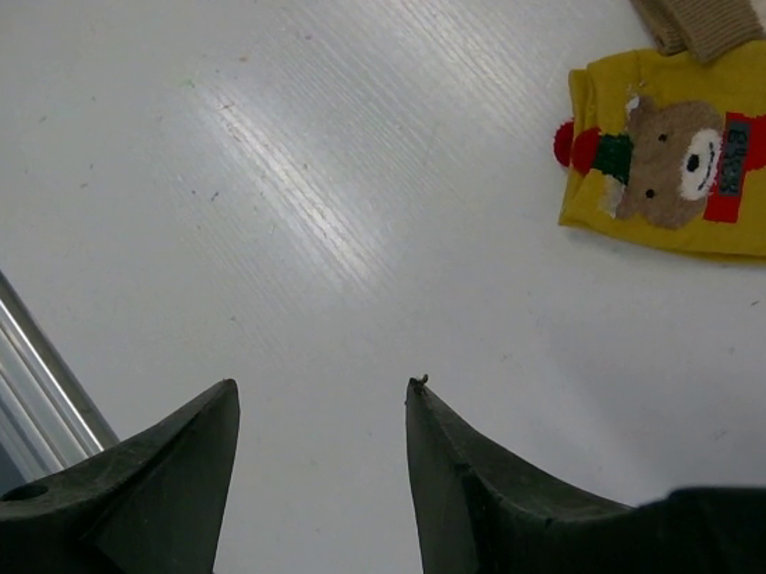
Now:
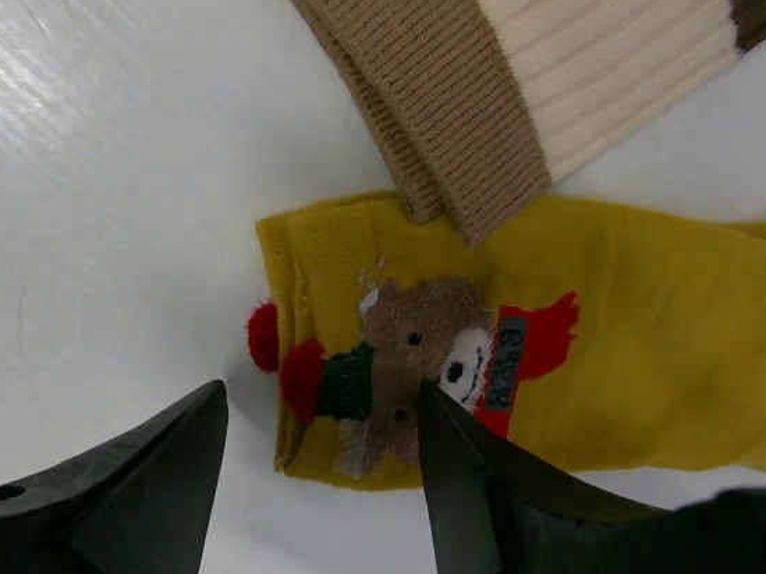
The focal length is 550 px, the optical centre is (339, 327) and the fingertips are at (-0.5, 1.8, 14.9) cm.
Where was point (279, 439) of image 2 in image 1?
[564, 200]
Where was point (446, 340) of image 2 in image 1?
[685, 138]
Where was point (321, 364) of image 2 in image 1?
[597, 139]
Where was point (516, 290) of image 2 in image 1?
[738, 101]
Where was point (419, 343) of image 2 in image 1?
[666, 140]
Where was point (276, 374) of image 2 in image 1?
[569, 163]
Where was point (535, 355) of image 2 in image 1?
[758, 151]
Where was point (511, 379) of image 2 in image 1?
[739, 171]
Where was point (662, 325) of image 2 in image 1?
out of view
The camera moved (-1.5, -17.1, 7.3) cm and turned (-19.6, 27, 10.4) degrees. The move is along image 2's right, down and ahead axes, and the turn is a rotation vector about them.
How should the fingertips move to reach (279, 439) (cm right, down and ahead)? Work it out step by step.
Same point in image 1: (564, 200)
Lens distortion: small
Without the rotation = (564, 200) rotated by (19.6, -27, -10.4) degrees = (258, -29)
Shift in y = -29 - 439 = -468 px
Pixels from centre = -29 - 327 = -356 px
Depth = (focal length * move down - pixels from centre * move ahead) / shift = (550 * (-17.1) - (-356) * 7.3) / (-468) = (-9405 - (-2598.8)) / (-468) = -6806.2 / (-468) = 14.5 cm
Right of the camera = (x - centre x) * depth / focal length = (279 - 339) * 14.5 / 550 = -1.6 cm
Down from the camera = (y - centre y) * depth / focal length = (439 - 327) * 14.5 / 550 = 3.0 cm
Offset = (right, down, depth) - fingertips = (-1.6, 3.0, 14.5) - (-0.5, 1.8, 14.9) = (-1.1, 1.2, -0.4) cm
Is that point where the fingertips would close? yes
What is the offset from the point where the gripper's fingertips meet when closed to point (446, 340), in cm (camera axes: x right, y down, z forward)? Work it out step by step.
Same point in image 1: (685, 138)
Lens distortion: small
Without the rotation = (685, 138) rotated by (19.6, -27, -10.4) degrees = (366, -101)
Shift in y = -101 - 340 = -441 px
Pixels from centre = -101 - 327 = -428 px
Depth = (focal length * move down - pixels from centre * move ahead) / shift = (550 * (-17.1) - (-428) * 7.3) / (-441) = (-9405 - (-3124.4)) / (-441) = -6280.6 / (-441) = 14.2 cm
Right of the camera = (x - centre x) * depth / focal length = (446 - 339) * 14.2 / 550 = 2.8 cm
Down from the camera = (y - centre y) * depth / focal length = (340 - 327) * 14.2 / 550 = 0.3 cm
Offset = (right, down, depth) - fingertips = (2.8, 0.3, 14.2) - (-0.5, 1.8, 14.9) = (3.3, -1.5, -0.7) cm
Is that point where the fingertips would close? maybe
